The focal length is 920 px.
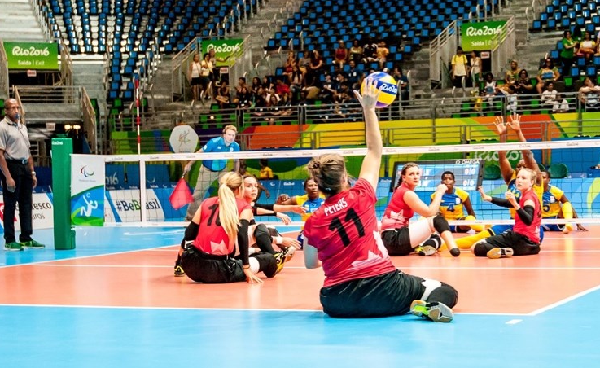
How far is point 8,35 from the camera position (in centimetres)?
2950

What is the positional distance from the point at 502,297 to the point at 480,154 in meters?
13.5

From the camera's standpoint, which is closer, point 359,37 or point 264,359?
point 264,359

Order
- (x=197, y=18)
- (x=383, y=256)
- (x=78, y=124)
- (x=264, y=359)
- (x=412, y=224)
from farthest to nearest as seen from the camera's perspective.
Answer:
1. (x=197, y=18)
2. (x=78, y=124)
3. (x=412, y=224)
4. (x=383, y=256)
5. (x=264, y=359)

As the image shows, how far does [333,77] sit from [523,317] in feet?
65.4

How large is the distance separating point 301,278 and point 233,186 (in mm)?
1193

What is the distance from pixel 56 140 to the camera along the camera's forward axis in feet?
42.2

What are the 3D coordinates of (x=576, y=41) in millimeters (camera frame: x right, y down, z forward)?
(7189, -3690, 23982)

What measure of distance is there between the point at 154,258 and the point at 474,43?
1610 cm

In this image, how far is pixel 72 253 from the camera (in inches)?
483

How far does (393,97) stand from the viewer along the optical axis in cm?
824

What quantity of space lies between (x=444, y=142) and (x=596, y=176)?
156 inches

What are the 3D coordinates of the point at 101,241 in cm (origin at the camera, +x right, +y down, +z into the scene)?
(-316, 91, 1465)

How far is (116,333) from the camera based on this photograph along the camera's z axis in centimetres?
573

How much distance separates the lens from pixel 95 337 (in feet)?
18.3

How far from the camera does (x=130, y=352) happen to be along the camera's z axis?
502 cm

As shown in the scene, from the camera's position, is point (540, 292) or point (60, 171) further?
point (60, 171)

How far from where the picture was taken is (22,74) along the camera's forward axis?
2739 centimetres

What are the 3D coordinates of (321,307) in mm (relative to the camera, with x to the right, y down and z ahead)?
(154, 896, 6691)

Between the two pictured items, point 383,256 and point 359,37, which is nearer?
point 383,256

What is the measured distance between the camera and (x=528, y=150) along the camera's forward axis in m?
12.4

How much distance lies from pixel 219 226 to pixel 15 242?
5.73 meters

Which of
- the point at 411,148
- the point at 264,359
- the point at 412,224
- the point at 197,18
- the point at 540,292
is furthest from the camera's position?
the point at 197,18
